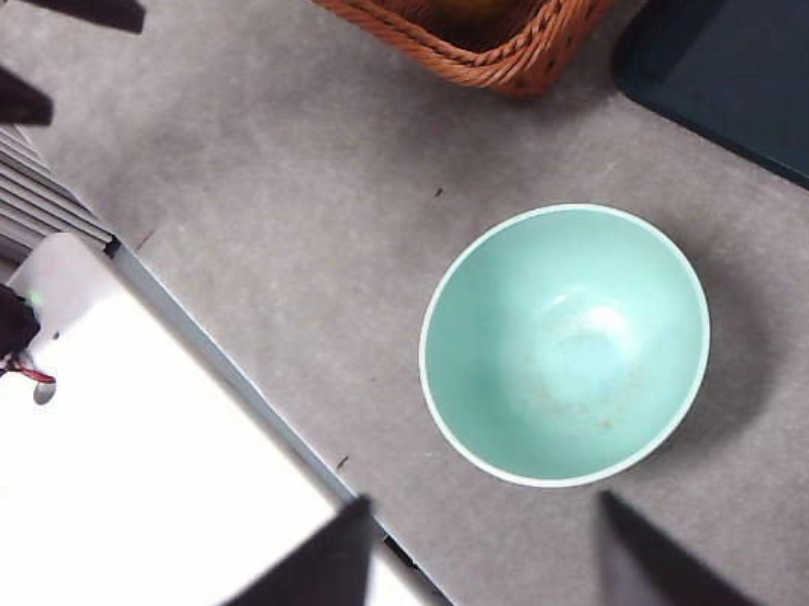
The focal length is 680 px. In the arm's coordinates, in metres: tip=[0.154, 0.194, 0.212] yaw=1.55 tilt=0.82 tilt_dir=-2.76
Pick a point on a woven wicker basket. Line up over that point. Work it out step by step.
Woven wicker basket: at (514, 58)
Going straight down, the gripper lands at: (655, 576)
Gap right in the picture ≈ -0.035 m
Gap up in the picture ≈ 0.224 m
Picture right, in the arm's axes = (cos(yaw), sin(yaw)) = (cos(1.55), sin(1.55)) = (0.021, 1.000)
Picture up, in the arm's axes = (-sin(yaw), cos(yaw)) = (-1.000, 0.021)
Move = gap right × picture right + gap up × picture up = -0.035 × (0.021, 1.000) + 0.224 × (-1.000, 0.021) = (-0.225, -0.030) m
Target = tip + move = (0.154, 0.194) + (-0.225, -0.030) = (-0.071, 0.164) m
Length of the move = √((-0.225)² + (-0.030)²) = 0.227 m
Lined up before the move (within 0.02 m)? 0.227 ≥ 0.02, so no
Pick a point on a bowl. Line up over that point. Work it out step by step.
Bowl: at (564, 346)
Going straight down, the gripper lands at: (655, 576)
Gap right in the picture ≈ -0.033 m
Gap up in the picture ≈ 0.106 m
Picture right, in the arm's axes = (cos(yaw), sin(yaw)) = (cos(1.55), sin(1.55)) = (0.021, 1.000)
Picture up, in the arm's axes = (-sin(yaw), cos(yaw)) = (-1.000, 0.021)
Move = gap right × picture right + gap up × picture up = -0.033 × (0.021, 1.000) + 0.106 × (-1.000, 0.021) = (-0.107, -0.031) m
Target = tip + move = (0.154, 0.194) + (-0.107, -0.031) = (0.047, 0.163) m
Length of the move = √((-0.107)² + (-0.031)²) = 0.111 m
Lined up before the move (within 0.02 m)? 0.111 ≥ 0.02, so no
